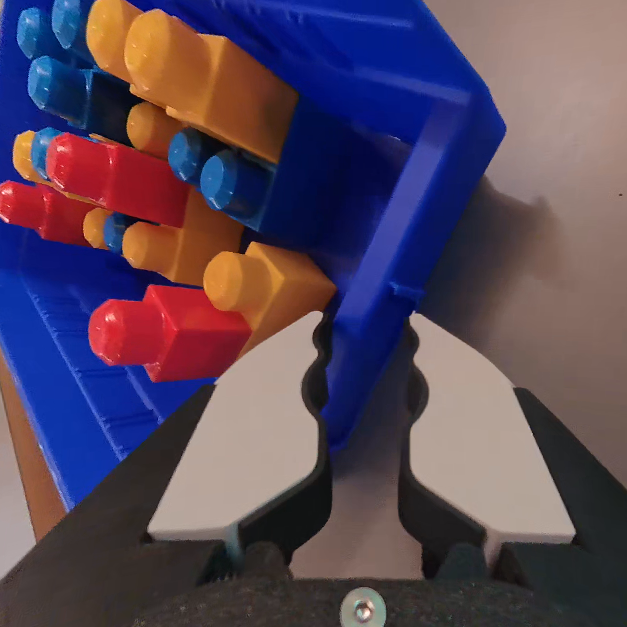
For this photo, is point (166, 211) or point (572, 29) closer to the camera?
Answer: point (572, 29)
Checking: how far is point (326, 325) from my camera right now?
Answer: approx. 12.3 centimeters
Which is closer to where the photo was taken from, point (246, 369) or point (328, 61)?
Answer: point (246, 369)
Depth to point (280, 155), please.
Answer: approx. 18.1 centimeters
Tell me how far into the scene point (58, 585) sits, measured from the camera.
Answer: approx. 5.7 centimeters
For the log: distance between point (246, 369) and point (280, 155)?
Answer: approx. 11.6 centimeters
